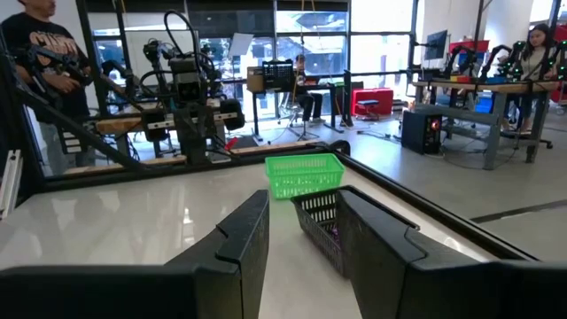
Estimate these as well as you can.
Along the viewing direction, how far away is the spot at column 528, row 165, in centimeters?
Measured from the camera, the spot at column 528, row 165 is 290.8 cm away.

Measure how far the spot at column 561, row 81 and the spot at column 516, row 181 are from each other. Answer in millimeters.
The real-world distance between the spot at column 561, row 81 and the spot at column 516, row 181 is approximately 929 mm.

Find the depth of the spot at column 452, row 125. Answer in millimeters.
In camera coordinates, the spot at column 452, row 125 has a depth of 3549 mm.

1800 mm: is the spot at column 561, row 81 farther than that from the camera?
Yep

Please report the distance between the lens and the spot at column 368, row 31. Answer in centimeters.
Looking through the camera, the spot at column 368, row 31 is about 457.0 cm away.

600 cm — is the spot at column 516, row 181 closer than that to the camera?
Yep

